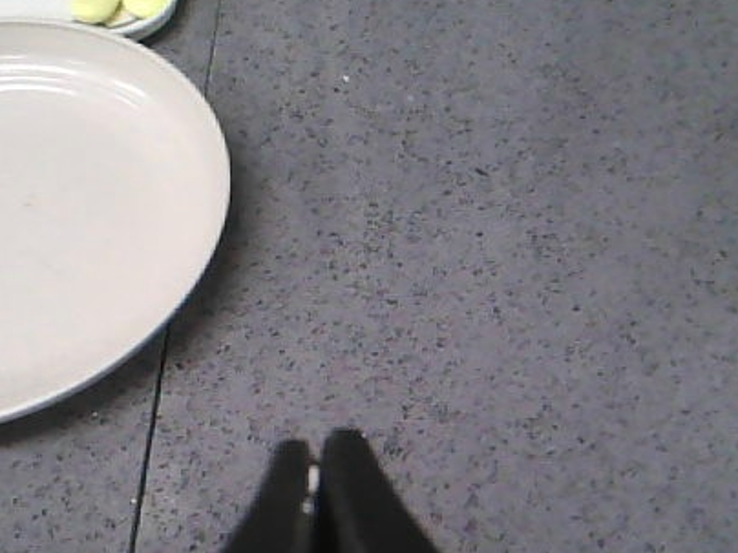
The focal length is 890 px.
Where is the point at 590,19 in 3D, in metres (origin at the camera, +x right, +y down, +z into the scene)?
(0.105, -0.122, 0.429)

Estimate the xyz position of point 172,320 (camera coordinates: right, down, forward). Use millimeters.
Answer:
(-73, 16, 329)

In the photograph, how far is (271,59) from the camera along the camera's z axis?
411 mm

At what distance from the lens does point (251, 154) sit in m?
0.377

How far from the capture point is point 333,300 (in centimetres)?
33.4

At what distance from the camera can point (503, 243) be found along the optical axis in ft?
1.149

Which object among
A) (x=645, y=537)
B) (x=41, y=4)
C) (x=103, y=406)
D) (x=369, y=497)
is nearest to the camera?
(x=369, y=497)

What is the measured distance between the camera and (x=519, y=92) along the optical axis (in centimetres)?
40.0

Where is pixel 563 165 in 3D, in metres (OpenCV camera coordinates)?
(0.080, -0.046, 0.375)

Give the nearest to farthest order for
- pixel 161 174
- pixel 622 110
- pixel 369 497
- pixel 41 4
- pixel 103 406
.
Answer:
pixel 369 497 < pixel 103 406 < pixel 161 174 < pixel 622 110 < pixel 41 4

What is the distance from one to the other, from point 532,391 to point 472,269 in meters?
0.055

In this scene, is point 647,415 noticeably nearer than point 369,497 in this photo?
No

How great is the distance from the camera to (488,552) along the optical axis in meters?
0.281

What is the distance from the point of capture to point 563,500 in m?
0.291

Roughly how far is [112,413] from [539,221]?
0.584ft

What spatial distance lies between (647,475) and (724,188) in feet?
0.438

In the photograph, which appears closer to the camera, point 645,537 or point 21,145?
point 645,537

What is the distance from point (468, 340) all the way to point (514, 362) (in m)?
0.018

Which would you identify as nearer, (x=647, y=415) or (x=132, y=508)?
(x=132, y=508)

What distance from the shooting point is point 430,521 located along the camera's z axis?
286 mm

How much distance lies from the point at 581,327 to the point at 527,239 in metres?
0.043

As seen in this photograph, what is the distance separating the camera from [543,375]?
0.317 meters

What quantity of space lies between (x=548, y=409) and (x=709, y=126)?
159mm
